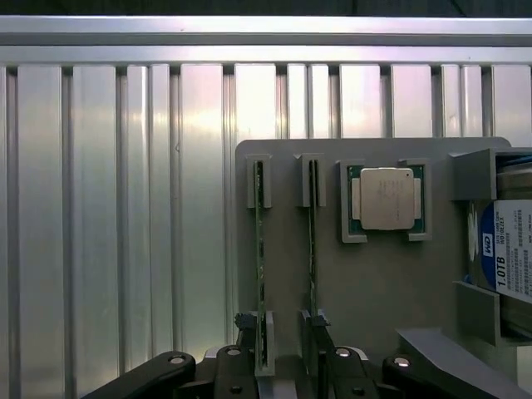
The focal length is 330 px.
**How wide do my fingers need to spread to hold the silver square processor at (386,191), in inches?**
Approximately 1.7 inches.

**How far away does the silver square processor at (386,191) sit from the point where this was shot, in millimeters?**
Approximately 226 millimeters.

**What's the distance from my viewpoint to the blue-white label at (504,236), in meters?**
Approximately 0.201 meters.

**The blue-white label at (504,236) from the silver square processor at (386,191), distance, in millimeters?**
Approximately 75 millimeters.

